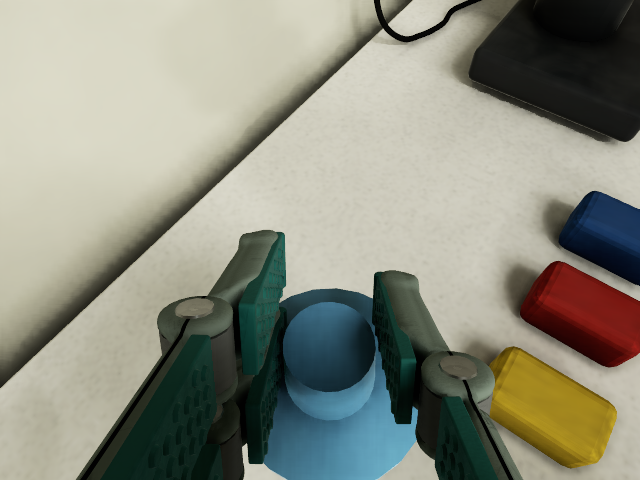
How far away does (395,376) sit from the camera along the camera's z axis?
0.338 ft

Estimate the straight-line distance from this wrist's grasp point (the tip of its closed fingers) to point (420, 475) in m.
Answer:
0.20

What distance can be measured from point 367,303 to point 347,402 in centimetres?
4.6

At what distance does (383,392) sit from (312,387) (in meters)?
0.04

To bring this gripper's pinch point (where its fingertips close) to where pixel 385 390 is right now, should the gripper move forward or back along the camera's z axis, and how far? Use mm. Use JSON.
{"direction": "forward", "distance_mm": 18}

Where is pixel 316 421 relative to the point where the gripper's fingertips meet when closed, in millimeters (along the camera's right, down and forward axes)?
(-4, 33, 13)

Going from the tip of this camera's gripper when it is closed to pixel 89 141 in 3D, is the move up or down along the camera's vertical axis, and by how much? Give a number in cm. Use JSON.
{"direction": "up", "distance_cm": 8.8}

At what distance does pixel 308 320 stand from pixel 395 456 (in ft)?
0.17

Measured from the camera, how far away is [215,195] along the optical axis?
1.304ft

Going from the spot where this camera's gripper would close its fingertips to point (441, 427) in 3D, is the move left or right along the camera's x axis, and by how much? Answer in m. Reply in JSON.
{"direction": "right", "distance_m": 0.021}

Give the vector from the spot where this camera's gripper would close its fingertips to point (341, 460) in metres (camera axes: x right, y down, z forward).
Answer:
(0.004, 0.044, 0.010)

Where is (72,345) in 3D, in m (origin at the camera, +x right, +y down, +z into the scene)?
(-0.179, 0.076, 0.328)

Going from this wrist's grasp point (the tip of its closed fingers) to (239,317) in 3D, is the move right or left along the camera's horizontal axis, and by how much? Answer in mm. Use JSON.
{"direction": "left", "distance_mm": 20}

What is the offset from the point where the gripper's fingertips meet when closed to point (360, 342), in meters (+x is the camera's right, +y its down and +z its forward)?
(0.009, 0.004, -0.003)

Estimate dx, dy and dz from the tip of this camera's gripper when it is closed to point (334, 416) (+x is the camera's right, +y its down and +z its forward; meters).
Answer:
(0.002, 0.030, 0.009)

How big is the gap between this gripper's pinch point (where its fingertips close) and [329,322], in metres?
0.001

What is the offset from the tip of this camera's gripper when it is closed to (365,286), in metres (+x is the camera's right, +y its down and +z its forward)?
(0.032, 0.011, 0.218)

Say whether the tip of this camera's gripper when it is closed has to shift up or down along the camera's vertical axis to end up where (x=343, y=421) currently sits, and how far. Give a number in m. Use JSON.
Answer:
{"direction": "down", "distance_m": 0.033}

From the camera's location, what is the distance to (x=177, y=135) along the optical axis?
14.19 inches

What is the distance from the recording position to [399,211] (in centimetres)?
38.4
